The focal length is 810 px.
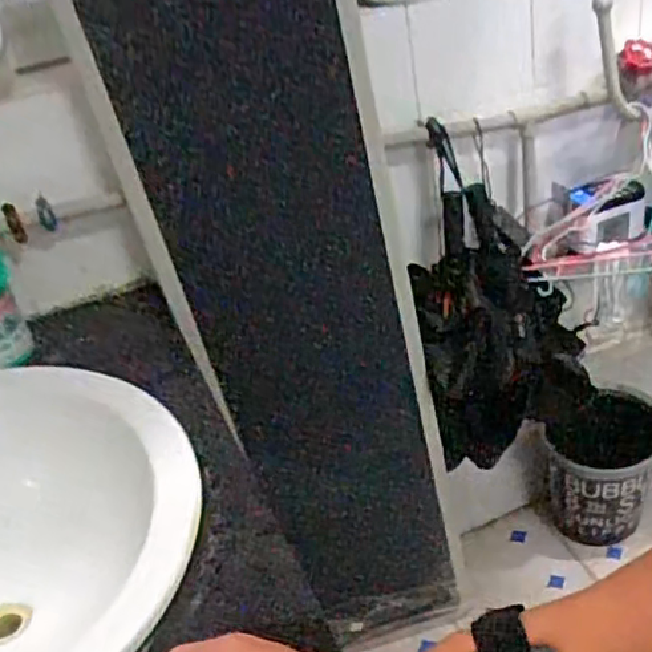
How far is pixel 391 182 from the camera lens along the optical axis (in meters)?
1.254

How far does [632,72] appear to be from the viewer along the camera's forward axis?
122.4 cm

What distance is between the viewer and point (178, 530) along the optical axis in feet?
2.709

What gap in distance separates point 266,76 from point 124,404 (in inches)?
18.48

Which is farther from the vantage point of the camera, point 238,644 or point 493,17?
point 493,17

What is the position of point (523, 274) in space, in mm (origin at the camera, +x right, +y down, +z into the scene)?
(324, -80, 1314)

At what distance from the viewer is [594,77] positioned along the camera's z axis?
50.27 inches

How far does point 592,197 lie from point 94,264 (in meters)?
0.760

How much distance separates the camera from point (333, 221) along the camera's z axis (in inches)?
49.58

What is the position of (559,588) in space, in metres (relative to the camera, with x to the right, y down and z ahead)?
(0.468, 0.526, 1.520)

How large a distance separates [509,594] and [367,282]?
698 millimetres

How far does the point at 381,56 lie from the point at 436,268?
30.9 centimetres

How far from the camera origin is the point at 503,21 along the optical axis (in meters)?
1.221

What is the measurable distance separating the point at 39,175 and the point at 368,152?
1.405ft

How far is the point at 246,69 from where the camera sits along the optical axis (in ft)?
3.724

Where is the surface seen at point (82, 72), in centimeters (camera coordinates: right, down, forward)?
(-26.8, -28.0, 106.6)

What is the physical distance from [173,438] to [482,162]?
67.2 cm

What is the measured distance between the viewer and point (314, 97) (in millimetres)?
1186

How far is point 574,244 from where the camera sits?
1.324 m
